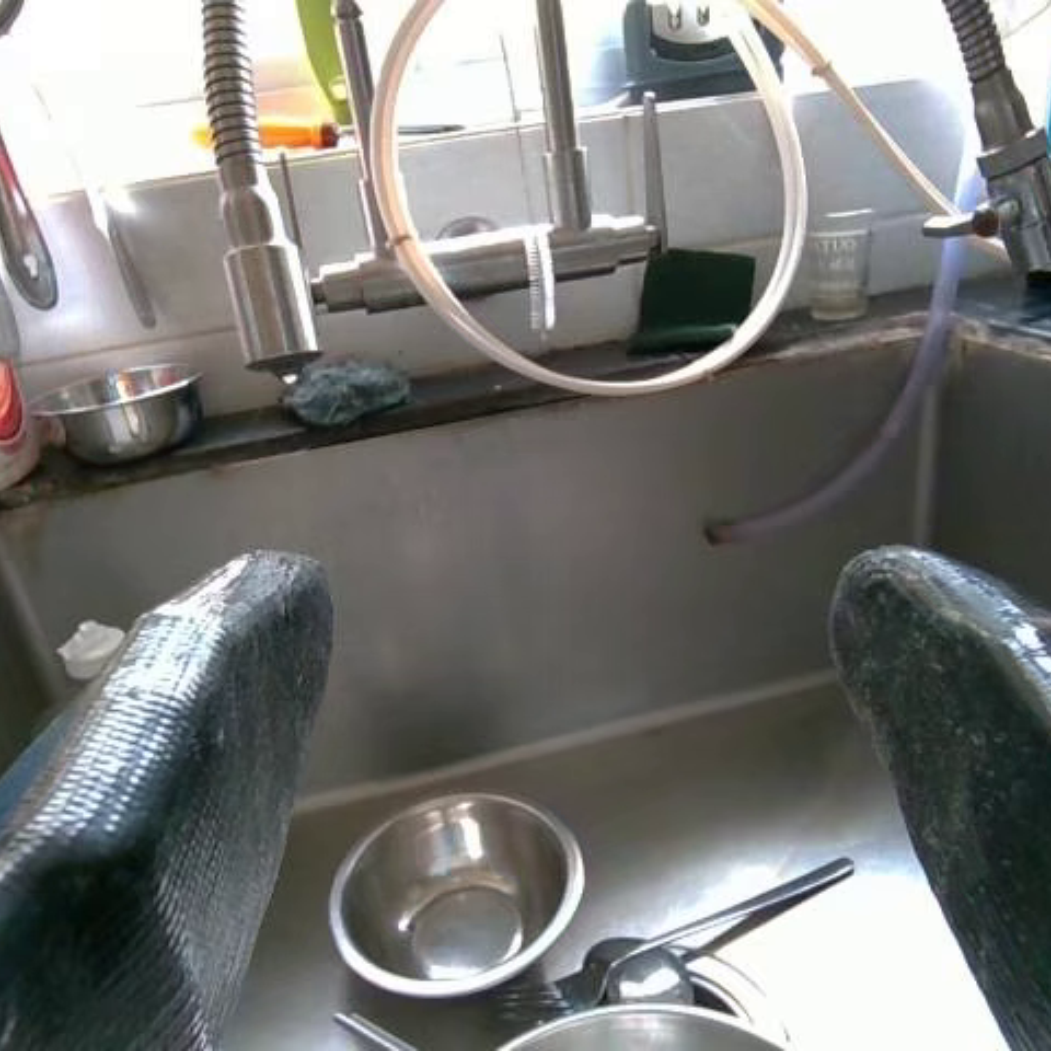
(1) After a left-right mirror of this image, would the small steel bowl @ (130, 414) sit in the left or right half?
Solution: Right
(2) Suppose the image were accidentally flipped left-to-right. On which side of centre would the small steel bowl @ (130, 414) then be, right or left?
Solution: Right
